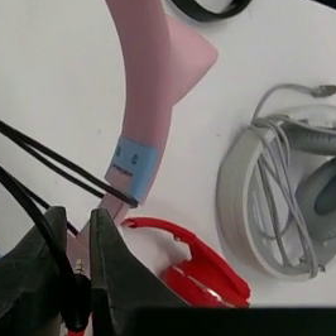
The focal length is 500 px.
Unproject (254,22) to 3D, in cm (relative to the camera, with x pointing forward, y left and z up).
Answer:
(58.9, -9.9, 17.0)

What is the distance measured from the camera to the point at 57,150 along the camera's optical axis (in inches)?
16.32

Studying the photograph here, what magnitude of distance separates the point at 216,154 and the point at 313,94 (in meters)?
0.201

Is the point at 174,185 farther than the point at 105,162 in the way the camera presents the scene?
Yes

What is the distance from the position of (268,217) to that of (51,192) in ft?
1.012

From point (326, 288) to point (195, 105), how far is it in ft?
1.181

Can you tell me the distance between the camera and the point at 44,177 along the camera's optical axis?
408 millimetres

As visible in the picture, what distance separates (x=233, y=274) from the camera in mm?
467

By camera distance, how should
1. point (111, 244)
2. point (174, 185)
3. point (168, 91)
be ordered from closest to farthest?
1. point (111, 244)
2. point (168, 91)
3. point (174, 185)

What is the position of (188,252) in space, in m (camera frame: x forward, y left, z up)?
(0.525, -0.020, -0.087)

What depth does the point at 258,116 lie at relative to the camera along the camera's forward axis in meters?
0.600

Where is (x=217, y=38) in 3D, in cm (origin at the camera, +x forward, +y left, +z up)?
(54.7, -5.3, 14.1)

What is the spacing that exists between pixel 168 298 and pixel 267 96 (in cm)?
55.0

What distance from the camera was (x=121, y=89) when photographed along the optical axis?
1.507 feet

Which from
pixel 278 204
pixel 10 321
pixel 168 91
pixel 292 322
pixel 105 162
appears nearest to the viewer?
pixel 292 322

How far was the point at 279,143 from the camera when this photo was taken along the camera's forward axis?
54.7 cm

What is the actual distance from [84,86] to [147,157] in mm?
250

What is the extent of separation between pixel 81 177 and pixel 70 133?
40mm

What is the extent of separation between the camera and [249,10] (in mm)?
582

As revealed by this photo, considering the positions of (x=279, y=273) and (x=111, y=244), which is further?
(x=279, y=273)

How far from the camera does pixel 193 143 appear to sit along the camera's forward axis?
0.529 metres

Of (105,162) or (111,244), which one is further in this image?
(105,162)

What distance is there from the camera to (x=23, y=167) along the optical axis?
39.4cm
